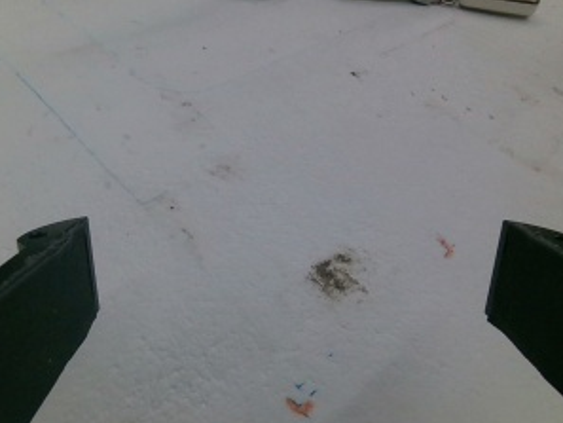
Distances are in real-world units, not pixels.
distance from pixel (243,408) to pixel (461,243) is roughly 12.2 cm
distance from pixel (300,109) to pixel (84,35) is roughly 15.1 cm
distance from pixel (137,124) to pixel (376,236) is roughly 13.3 cm
